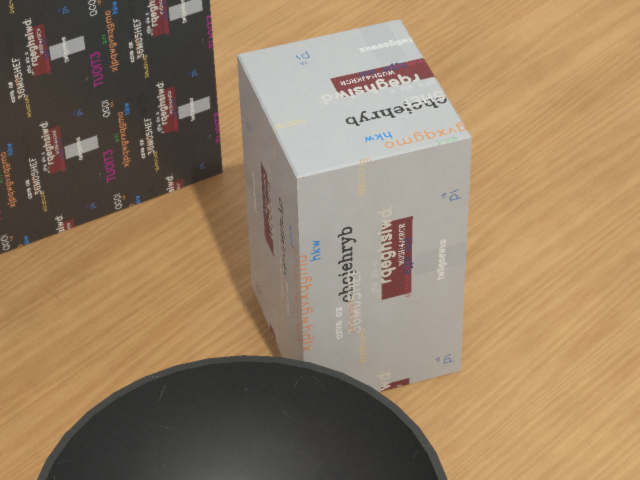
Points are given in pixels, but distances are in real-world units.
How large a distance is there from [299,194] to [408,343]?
9.9 centimetres

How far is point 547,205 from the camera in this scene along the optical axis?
2.627 feet

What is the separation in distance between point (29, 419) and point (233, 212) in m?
0.139

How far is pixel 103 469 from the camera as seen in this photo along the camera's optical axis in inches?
25.81

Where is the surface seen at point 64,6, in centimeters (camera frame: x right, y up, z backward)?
(-10.0, 9.1, -72.0)

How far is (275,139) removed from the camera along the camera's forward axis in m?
0.652

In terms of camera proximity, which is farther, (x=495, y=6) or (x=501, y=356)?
(x=495, y=6)

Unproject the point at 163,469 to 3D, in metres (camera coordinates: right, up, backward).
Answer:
(-0.057, -0.083, -0.670)

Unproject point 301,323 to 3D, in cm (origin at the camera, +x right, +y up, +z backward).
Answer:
(-0.7, -3.1, -68.5)

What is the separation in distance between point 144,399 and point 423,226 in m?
0.118

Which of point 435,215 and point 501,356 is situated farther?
point 501,356

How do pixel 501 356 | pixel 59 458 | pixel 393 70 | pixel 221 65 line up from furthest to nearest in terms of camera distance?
pixel 221 65 > pixel 501 356 > pixel 393 70 > pixel 59 458

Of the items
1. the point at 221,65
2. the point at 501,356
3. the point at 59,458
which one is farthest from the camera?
the point at 221,65

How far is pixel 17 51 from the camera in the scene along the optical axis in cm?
72.3

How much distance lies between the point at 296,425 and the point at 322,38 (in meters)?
0.144

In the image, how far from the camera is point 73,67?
2.431ft

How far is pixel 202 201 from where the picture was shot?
0.807m

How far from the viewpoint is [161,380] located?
0.658 metres

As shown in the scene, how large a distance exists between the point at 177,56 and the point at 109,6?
0.146ft

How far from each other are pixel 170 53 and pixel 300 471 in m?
0.192

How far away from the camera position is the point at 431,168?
65.1 cm

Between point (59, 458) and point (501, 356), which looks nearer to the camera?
point (59, 458)

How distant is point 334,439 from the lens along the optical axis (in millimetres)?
668
